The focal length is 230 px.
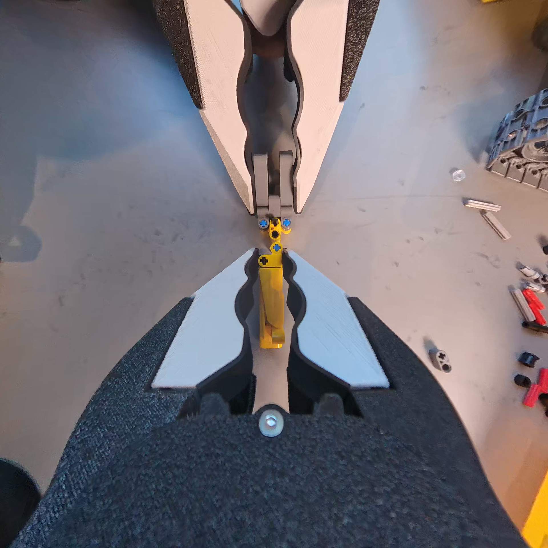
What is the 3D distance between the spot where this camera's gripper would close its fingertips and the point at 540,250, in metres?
0.20

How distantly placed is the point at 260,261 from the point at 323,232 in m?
0.06

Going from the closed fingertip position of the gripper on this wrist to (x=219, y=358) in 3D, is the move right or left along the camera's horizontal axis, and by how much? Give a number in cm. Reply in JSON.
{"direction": "left", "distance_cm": 1.6}

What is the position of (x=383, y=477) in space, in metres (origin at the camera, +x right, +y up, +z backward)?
(0.021, -0.039, -0.044)

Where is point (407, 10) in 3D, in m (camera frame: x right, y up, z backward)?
(0.111, 0.218, -0.191)

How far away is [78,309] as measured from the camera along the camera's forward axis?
0.559 feet

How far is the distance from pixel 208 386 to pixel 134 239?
0.15 metres

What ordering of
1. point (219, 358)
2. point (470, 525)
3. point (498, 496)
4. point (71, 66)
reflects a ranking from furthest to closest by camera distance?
point (71, 66)
point (498, 496)
point (219, 358)
point (470, 525)

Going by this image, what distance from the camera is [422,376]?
0.215 ft

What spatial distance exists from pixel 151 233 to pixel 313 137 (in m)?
0.13

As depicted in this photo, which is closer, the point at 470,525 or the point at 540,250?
the point at 470,525

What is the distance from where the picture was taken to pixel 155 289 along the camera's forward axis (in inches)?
6.74

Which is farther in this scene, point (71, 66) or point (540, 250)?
point (71, 66)

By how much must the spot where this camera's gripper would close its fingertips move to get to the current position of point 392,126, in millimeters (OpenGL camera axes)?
(93, 102, -28)

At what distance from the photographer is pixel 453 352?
0.534ft

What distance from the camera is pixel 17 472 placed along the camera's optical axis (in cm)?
15.6

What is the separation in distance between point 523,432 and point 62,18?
0.48 m

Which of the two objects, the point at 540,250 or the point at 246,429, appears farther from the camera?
the point at 540,250

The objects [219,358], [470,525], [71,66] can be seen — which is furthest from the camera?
[71,66]

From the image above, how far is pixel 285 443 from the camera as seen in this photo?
1.92 inches

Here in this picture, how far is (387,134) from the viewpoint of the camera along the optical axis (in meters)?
0.18

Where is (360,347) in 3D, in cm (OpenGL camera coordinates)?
(2.8, -2.4, -7.4)

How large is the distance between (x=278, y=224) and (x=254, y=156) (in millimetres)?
44

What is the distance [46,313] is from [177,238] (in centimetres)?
11.1

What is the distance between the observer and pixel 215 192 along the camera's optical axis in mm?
178

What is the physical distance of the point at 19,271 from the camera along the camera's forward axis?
17.4 centimetres

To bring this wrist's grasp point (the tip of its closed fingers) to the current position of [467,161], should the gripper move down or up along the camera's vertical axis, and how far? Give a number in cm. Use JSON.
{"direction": "up", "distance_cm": 7.2}
